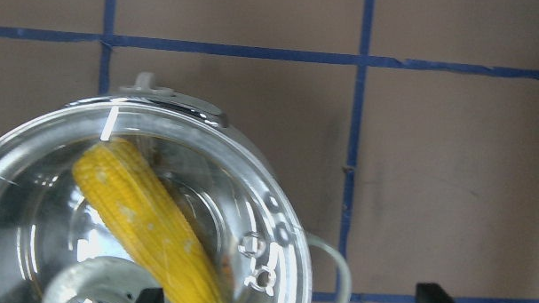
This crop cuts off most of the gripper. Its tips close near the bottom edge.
Prompt: What direction, left or right, puts the gripper in line with the lid?
Response: Left

Prompt: Project the fingertip-to-lid vector onto the approach axis: how long is it? Round it.
Response: 0.16 m

